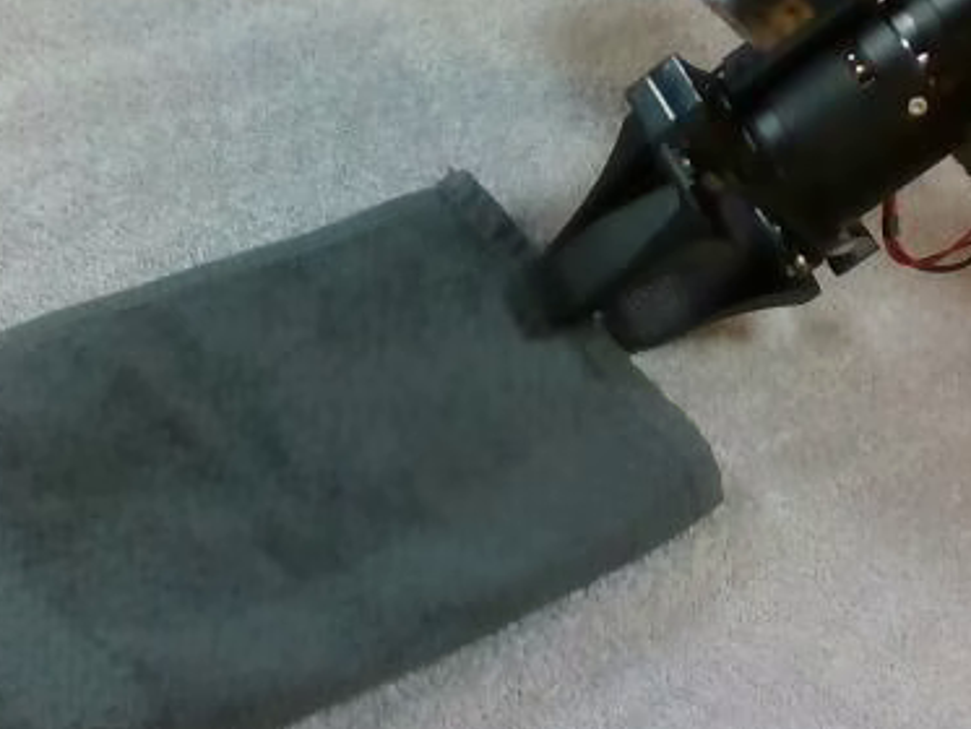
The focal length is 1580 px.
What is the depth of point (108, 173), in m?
0.48
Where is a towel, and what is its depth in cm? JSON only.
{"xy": [24, 571], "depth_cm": 40.1}
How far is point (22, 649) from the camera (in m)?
0.39
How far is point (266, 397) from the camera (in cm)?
45.7
